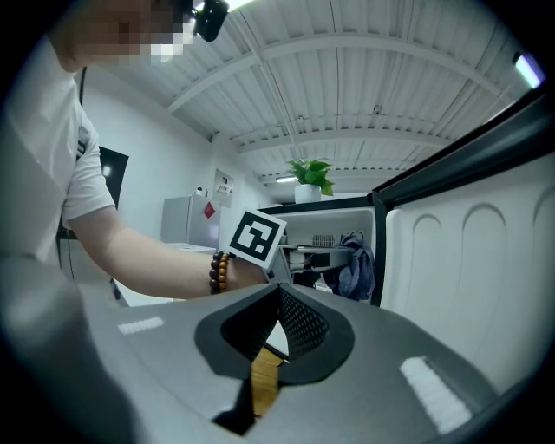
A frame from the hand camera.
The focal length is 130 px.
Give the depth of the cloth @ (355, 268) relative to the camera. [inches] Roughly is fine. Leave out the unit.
7
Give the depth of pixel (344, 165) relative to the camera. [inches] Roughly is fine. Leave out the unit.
125
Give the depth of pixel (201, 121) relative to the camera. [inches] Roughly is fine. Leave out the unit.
69
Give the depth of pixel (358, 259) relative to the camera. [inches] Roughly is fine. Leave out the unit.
7
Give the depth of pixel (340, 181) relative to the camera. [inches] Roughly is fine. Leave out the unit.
145
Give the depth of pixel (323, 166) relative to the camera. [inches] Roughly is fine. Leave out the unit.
15
